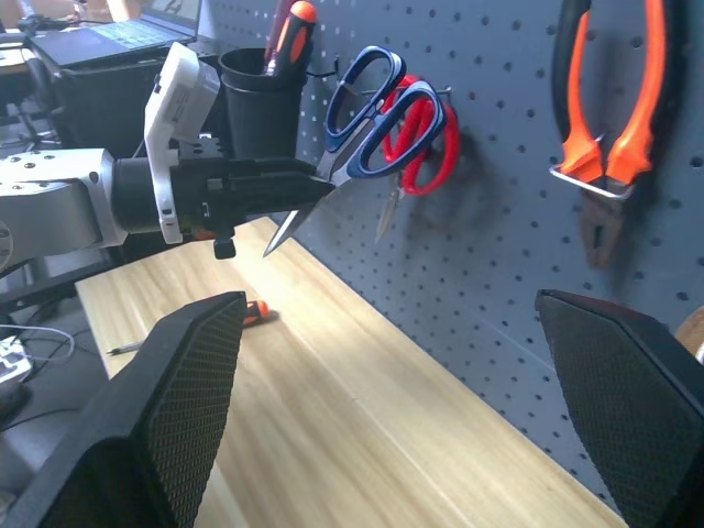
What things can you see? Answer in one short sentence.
I can see two pairs of scissors, orange-handled pliers, a black cup holding tools, a screwdriver, a laptop and a robot arm.
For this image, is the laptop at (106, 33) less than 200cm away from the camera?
yes
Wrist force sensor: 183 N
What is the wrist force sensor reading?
It reads 183 N.
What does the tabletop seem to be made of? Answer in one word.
Wood
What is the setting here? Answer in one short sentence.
It looks like a workshop or lab, with a workbench beside a wall of hanging tools.
